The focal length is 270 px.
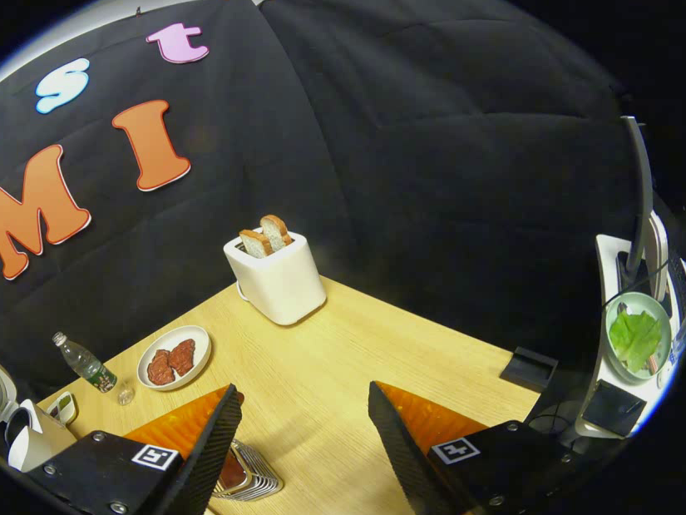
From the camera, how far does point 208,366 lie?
1.374 ft

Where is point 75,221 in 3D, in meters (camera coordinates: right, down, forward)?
(-0.691, -0.126, 0.421)

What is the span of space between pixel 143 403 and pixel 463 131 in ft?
3.27

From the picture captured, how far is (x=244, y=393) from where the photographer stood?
0.35 m

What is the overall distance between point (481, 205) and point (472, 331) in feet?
1.49

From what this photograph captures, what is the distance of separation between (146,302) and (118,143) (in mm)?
539

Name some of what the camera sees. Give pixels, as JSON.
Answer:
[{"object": "tilted water bottle", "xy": [84, 365]}]

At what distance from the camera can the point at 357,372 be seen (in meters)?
0.35

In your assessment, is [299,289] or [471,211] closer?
[299,289]

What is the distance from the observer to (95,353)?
49.3 centimetres

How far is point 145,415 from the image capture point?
303mm

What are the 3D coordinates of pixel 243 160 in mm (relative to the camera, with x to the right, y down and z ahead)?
(-296, -348, 728)

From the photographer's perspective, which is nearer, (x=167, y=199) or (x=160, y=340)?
(x=160, y=340)

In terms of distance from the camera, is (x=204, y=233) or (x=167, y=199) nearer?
(x=167, y=199)

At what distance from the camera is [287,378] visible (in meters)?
0.36

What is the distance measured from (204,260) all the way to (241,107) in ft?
1.88

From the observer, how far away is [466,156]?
58.0 cm

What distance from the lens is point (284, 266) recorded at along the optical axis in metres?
0.44
